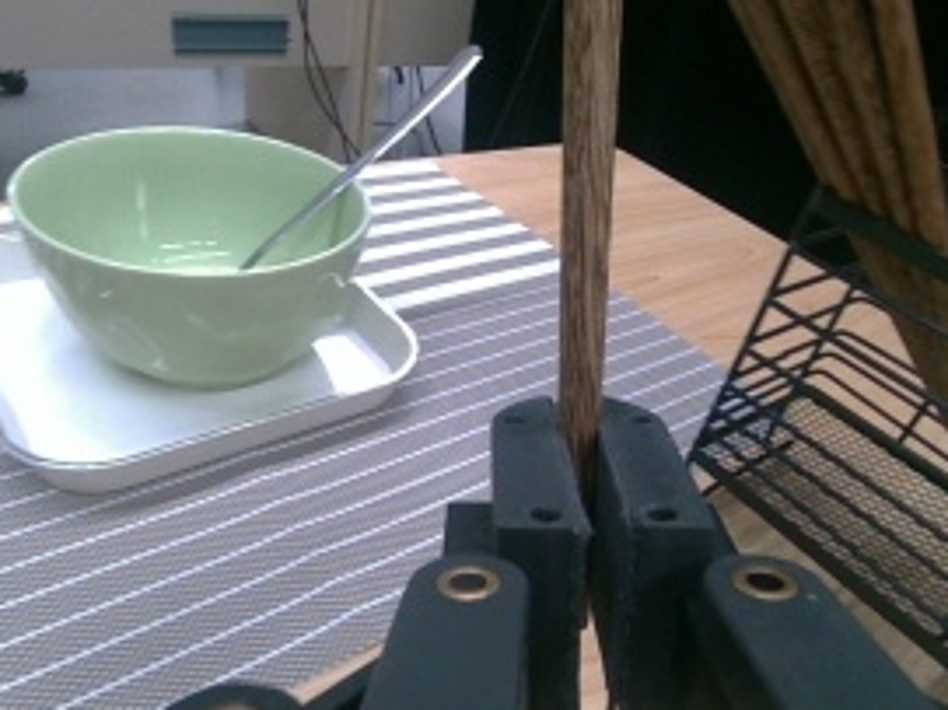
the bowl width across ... 10.3cm.
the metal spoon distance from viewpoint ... 30.6cm.
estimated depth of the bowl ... 31.0cm.
